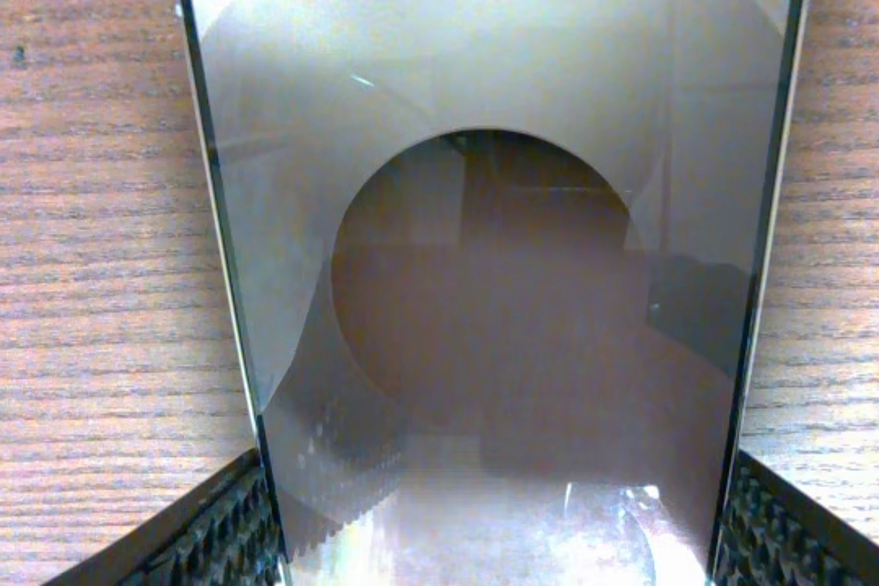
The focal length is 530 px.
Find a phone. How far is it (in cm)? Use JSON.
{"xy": [495, 163], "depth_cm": 7.2}
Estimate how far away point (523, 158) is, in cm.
7.2
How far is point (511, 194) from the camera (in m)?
0.074
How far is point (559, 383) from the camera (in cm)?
8.3
